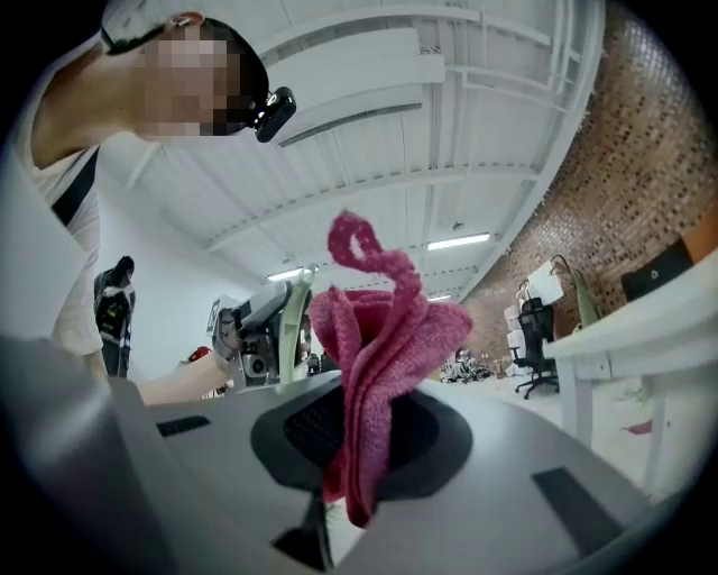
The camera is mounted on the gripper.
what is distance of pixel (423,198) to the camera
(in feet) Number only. 7.7
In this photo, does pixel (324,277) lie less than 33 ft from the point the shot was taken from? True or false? true
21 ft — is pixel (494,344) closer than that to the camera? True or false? true
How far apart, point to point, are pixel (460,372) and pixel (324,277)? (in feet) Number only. 14.2
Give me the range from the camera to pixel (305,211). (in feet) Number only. 7.4
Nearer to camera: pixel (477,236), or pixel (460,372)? pixel (477,236)
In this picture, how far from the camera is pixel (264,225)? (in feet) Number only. 7.7
